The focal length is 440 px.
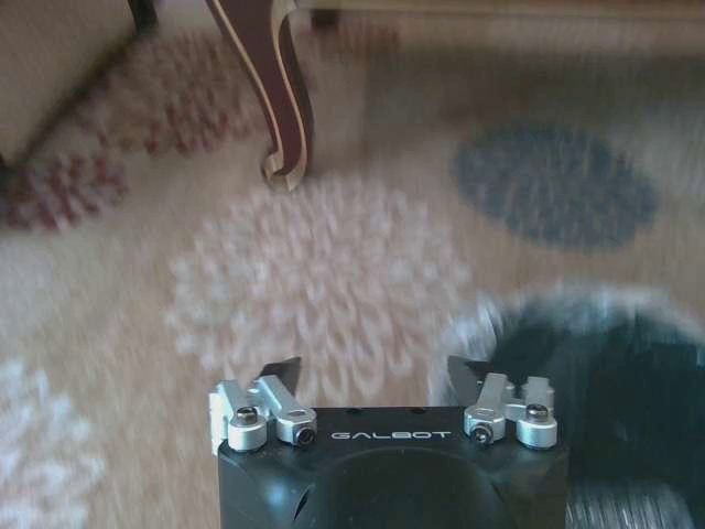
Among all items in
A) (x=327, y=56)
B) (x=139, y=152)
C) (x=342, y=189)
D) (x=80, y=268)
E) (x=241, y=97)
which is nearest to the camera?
(x=80, y=268)

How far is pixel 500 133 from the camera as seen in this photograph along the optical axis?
85.6 centimetres

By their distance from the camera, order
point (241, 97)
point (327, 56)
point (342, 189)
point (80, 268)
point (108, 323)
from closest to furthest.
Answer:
point (108, 323)
point (80, 268)
point (342, 189)
point (241, 97)
point (327, 56)

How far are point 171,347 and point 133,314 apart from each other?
0.08 metres

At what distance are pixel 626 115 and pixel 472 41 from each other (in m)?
0.43

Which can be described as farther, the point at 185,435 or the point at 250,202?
the point at 250,202

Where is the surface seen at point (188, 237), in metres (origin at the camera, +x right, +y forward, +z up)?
(-0.262, 0.685, 0.052)

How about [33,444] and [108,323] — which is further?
[108,323]

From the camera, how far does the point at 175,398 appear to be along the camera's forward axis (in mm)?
522

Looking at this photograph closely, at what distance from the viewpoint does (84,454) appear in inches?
18.92

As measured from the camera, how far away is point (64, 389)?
0.53m

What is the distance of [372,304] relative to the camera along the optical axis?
0.61 m

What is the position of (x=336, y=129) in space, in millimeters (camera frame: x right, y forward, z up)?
(-35, 866, 281)

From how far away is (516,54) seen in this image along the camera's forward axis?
106.3cm

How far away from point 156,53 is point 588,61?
105.8cm

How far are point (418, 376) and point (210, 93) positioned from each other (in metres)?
0.78

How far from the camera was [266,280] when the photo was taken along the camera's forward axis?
0.63 m

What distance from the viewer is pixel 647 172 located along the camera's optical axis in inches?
30.71

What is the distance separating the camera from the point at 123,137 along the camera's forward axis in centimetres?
85.5

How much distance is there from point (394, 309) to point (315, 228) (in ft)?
0.64

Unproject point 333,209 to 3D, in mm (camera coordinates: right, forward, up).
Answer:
(-35, 724, 100)

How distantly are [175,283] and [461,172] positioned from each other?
20.28 inches

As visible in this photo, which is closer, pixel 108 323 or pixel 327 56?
pixel 108 323
